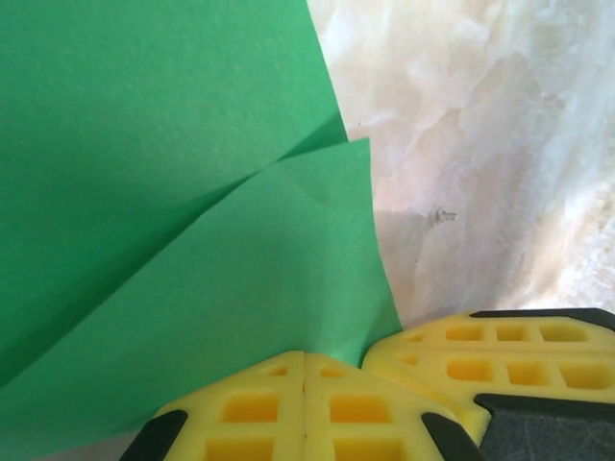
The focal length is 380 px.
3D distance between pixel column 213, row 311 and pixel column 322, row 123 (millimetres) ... 42
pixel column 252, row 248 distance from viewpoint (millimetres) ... 71
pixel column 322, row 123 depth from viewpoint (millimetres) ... 75
